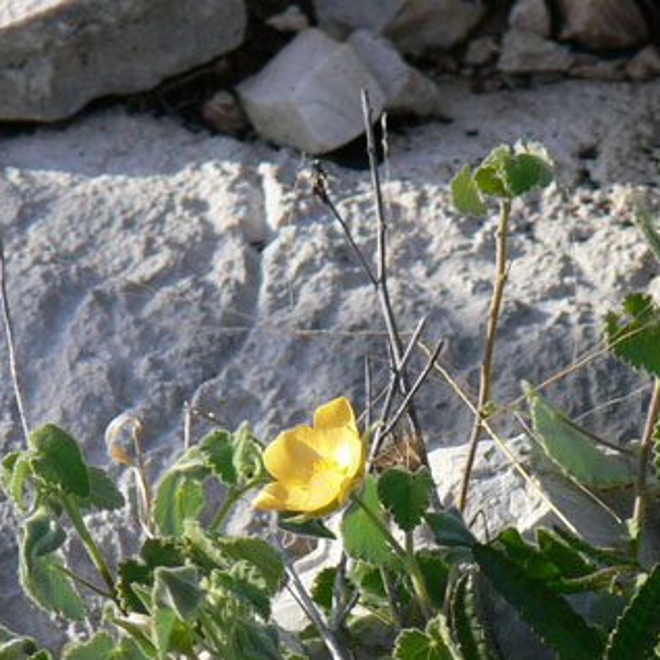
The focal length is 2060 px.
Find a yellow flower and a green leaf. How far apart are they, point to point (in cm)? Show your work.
Yellow flower: at (314, 463), depth ≈ 49.5 cm
Green leaf: at (640, 625), depth ≈ 49.9 cm
Difference in the image plane ≈ 8.8 cm
Depth difference = 49.9 − 49.5 = 0.4 cm
Distance = √(difference in the image plane² + depth difference²) = √(8.8² + 0.4²) = 8.8 cm
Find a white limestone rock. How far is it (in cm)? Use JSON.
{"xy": [331, 90], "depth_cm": 78.6}
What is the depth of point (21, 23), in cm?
78.1
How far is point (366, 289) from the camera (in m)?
0.726
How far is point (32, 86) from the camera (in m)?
0.793
